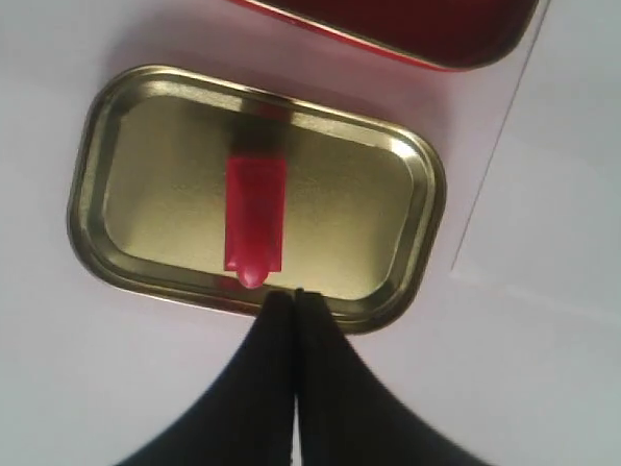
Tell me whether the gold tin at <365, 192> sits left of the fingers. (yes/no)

No.

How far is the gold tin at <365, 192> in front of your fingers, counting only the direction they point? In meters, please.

Approx. 0.089 meters.

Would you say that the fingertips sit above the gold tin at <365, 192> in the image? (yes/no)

No.

